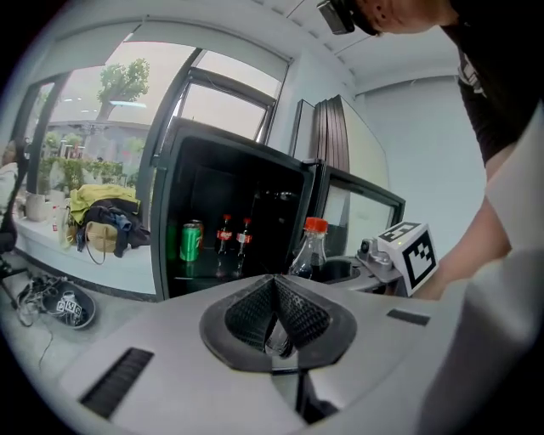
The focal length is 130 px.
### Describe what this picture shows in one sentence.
A wide-angle view from a gripper shows an open black fridge with a green can and red-capped bottles inside, another red-capped bottle in front, large windows on the left and a person leaning in on the right.

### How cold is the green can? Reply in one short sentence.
I can't tell its temperature from a photo.

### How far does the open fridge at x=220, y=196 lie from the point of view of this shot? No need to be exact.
About 52 cm.

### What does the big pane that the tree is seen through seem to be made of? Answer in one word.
Glass

